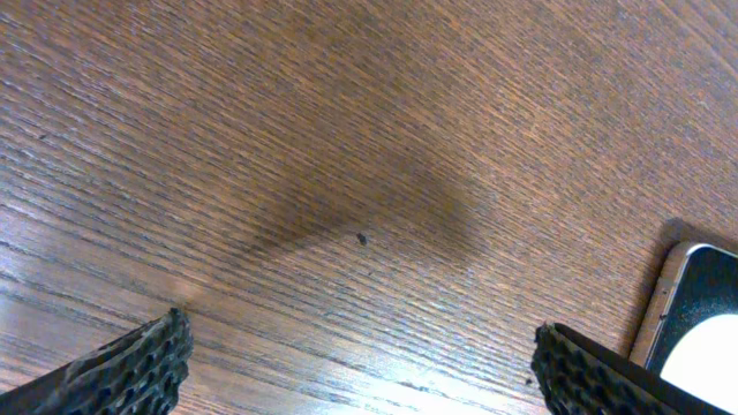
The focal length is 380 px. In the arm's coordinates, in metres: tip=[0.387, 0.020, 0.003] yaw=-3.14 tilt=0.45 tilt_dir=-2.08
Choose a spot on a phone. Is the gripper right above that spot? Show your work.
Phone: pixel (685, 347)
Spot straight below the gripper: (354, 319)
Gap right in the image ≈ 0.120 m
Gap up in the image ≈ -0.017 m
Image right, in the arm's axes = (cos(yaw), sin(yaw)) = (cos(-3.14), sin(-3.14)) = (-1.000, -0.002)
Image up, in the arm's axes = (-sin(yaw), cos(yaw)) = (0.002, -1.000)
Move = gap right * image right + gap up * image up = 0.120 * (-1.000, -0.002) + (-0.017) * (0.002, -1.000) = (-0.120, 0.017) m
Target = tip + move = (0.387, 0.020) + (-0.120, 0.017) = (0.267, 0.037) m
Distance to move = sqrt((-0.120)^2 + 0.017^2) = 0.121 m
Lined up (within 0.02 m)? 0.121 >= 0.02, so no
